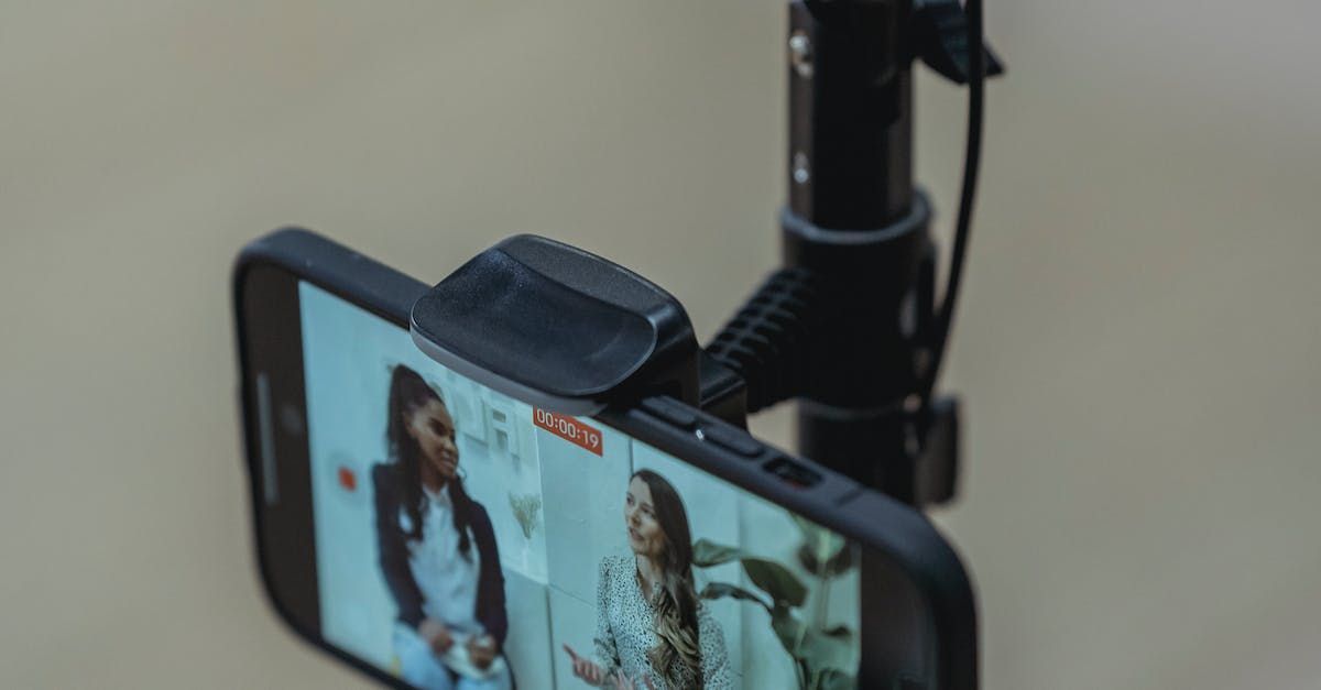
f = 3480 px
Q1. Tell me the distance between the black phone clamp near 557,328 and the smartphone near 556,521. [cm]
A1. ~4.3 cm

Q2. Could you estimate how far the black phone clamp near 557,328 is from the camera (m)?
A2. ~0.599 m

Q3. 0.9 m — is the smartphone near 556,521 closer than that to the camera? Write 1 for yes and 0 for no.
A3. 1

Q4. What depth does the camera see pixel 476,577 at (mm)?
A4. ~655 mm

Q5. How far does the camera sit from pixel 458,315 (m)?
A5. ~0.604 m

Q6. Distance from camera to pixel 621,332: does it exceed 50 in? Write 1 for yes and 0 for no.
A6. 0

